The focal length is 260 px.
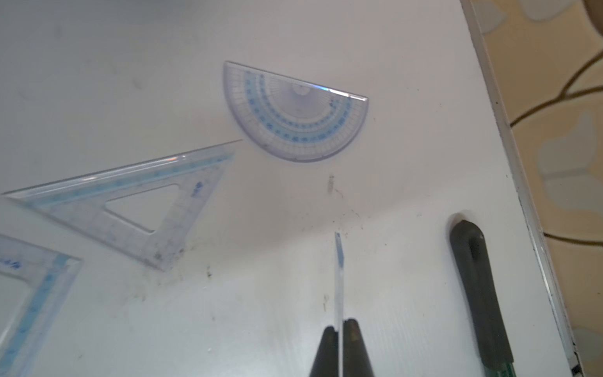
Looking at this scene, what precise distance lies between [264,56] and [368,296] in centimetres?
18.5

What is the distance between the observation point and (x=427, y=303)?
19.8 centimetres

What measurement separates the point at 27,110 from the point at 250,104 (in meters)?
0.123

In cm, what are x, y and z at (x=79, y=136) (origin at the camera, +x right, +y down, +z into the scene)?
(-13.0, -2.9, 17.5)

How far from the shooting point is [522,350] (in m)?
0.208

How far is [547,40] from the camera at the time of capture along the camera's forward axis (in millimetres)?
208

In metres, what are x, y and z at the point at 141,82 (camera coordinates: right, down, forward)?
(-0.101, -0.063, 0.184)

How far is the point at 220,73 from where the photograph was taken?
0.636 feet

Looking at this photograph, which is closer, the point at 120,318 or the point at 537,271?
the point at 120,318

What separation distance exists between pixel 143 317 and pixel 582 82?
0.363 meters

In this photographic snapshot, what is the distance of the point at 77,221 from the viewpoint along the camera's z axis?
0.169 meters

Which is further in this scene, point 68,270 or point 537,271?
point 537,271

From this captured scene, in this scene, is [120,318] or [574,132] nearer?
[120,318]

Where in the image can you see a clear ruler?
(339, 270)

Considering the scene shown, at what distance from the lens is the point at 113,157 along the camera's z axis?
176 millimetres

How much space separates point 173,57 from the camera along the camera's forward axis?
7.47 inches

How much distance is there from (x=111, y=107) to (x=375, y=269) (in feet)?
0.668

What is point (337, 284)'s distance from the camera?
189 millimetres
